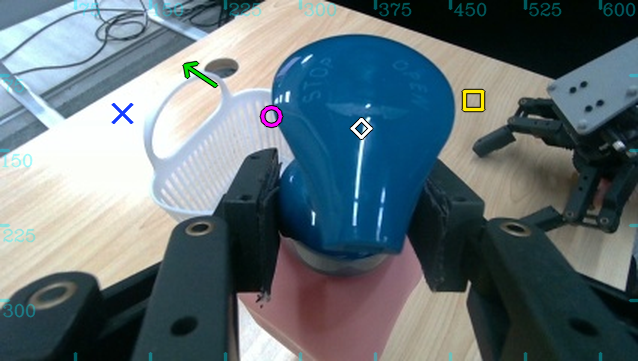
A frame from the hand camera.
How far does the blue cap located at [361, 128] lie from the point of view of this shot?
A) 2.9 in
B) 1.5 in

A

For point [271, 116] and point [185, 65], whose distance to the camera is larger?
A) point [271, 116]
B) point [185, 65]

B

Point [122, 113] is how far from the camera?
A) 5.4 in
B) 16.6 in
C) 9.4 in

B

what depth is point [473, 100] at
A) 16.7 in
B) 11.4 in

A

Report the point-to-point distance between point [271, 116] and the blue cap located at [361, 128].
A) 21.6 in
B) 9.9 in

B

